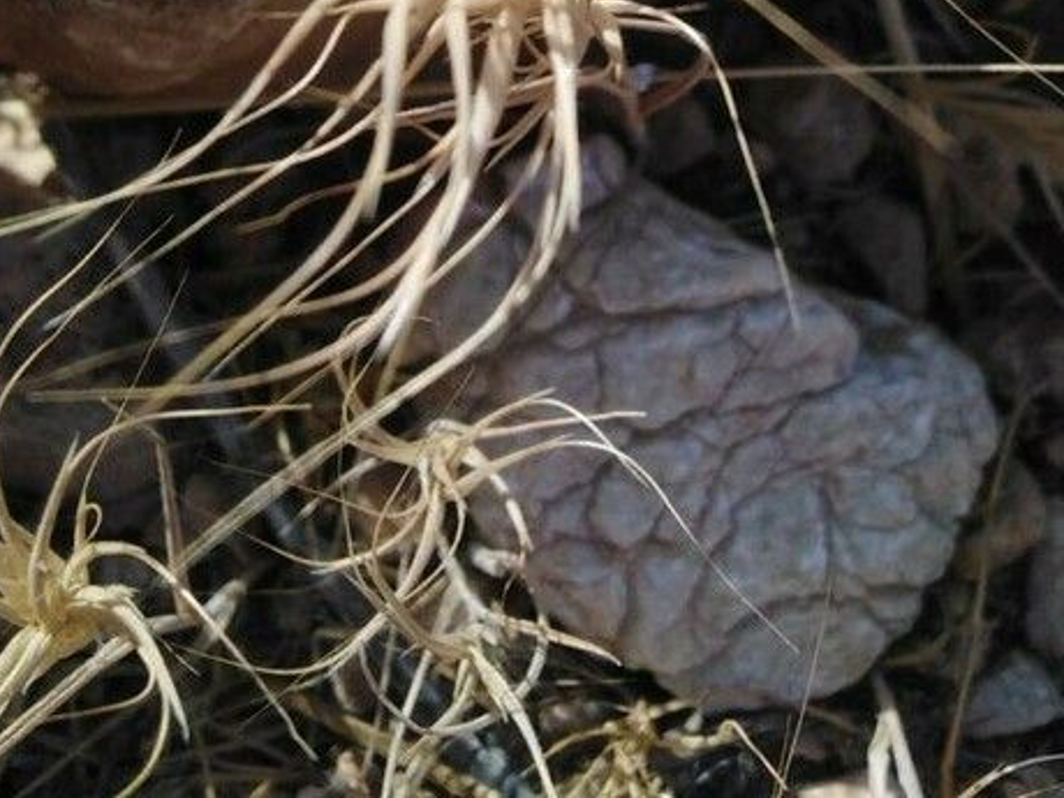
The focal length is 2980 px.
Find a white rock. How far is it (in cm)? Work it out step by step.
Position in the image: (725, 447)
Opposite edges: (489, 244), (910, 618)
Size in the image = √((910 - 489)² + (618 - 244)²) = 563 px
True size ≈ 7.5 cm
Distance from the camera = focal length × true size / size in the image = 2980 × 7.5 / 563 = 39.7 cm
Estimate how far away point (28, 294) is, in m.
0.413
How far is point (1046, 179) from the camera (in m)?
0.424
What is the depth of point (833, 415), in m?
0.400
